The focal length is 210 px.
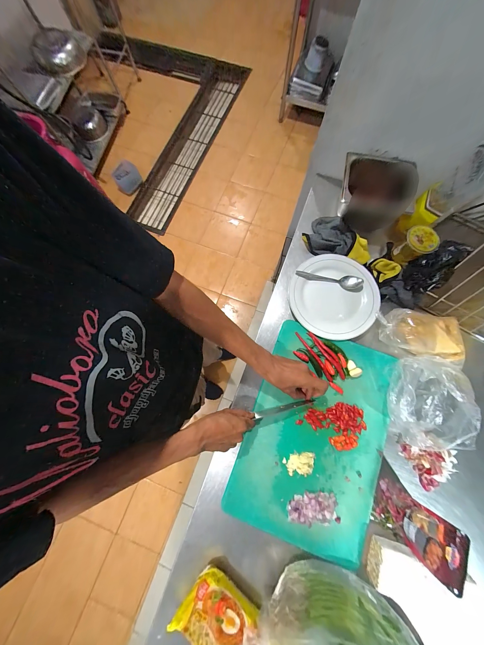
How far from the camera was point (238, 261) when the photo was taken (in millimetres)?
1492

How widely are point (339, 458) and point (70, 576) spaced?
1647 mm

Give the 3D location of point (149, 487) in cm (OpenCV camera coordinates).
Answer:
(-52.1, 93.1, 121.3)

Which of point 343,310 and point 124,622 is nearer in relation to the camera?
point 343,310

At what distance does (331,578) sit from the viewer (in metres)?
0.41

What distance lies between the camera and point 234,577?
1.399 ft

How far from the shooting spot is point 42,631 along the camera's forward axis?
1056 millimetres

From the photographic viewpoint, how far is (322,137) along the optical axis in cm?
54.5

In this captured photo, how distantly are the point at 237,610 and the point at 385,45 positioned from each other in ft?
3.44

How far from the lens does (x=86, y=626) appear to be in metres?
1.08

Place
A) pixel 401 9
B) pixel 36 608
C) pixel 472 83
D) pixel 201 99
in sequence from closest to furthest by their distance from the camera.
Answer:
1. pixel 401 9
2. pixel 472 83
3. pixel 36 608
4. pixel 201 99

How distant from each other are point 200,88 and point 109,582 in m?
3.52

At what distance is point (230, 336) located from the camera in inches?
15.51

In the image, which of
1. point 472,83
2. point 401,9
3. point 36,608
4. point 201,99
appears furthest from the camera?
point 201,99

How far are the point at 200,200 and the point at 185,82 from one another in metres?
1.17

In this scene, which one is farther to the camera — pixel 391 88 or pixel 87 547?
pixel 87 547

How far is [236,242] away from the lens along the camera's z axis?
1.63 meters

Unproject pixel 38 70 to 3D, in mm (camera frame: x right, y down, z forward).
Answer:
(-1357, -1685, 1430)

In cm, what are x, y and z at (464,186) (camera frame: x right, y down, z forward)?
(44.9, -27.3, 43.2)

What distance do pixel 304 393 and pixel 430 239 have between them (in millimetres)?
448

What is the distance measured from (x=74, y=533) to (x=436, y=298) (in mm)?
1888

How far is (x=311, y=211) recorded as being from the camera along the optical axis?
0.61 m

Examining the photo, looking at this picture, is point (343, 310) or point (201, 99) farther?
point (201, 99)
